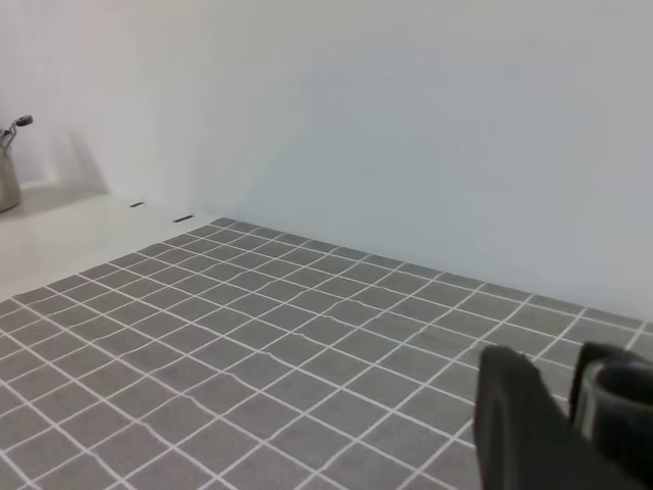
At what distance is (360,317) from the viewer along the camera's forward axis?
559 millimetres

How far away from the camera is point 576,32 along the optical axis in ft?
1.54

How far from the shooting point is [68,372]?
51.8 centimetres

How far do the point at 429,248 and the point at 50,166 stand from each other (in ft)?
3.01

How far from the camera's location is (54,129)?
1.19 meters

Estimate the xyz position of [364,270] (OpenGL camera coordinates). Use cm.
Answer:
(5.2, -0.8, -65.9)

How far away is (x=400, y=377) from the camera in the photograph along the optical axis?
0.47m

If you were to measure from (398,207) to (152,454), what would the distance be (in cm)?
36.3

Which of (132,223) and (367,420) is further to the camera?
(132,223)

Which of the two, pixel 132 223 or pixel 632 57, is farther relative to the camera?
pixel 132 223

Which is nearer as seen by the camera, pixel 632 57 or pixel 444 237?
pixel 632 57

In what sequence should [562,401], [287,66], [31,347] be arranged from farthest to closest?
[287,66] → [31,347] → [562,401]

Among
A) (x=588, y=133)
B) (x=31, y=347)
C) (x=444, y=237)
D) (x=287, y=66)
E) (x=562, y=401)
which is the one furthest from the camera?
(x=287, y=66)

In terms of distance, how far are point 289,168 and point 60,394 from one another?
1.249ft

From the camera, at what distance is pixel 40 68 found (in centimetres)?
113.8

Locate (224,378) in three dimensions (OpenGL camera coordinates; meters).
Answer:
(-0.071, -0.091, -0.487)

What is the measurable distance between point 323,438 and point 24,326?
35.8cm

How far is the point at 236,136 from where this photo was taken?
0.80 m

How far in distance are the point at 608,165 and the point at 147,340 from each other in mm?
412

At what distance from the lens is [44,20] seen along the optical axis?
1062mm

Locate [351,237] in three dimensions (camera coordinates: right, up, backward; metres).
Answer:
(0.042, 0.029, -0.718)

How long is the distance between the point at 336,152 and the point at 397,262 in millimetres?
140

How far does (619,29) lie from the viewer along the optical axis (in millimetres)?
448
